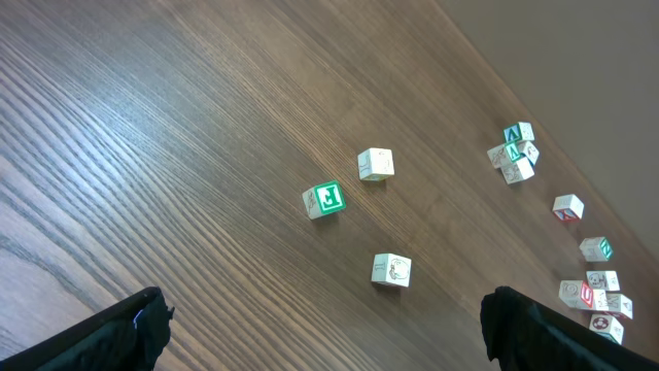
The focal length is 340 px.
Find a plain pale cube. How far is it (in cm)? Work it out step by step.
Location: (392, 266)
Edge pixels: (373, 266), (410, 272)
Size in the image = √((410 − 373)² + (272 − 266)²) = 37 px
Physical size ≈ 4.0 cm
Depth = focal length × physical size / size in the image = 340 × 4.0 / 37 = 36.8 cm
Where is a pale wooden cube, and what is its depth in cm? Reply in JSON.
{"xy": [612, 325], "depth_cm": 49.8}
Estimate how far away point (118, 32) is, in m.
0.314
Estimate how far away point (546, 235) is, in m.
0.519
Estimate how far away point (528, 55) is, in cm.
52.7
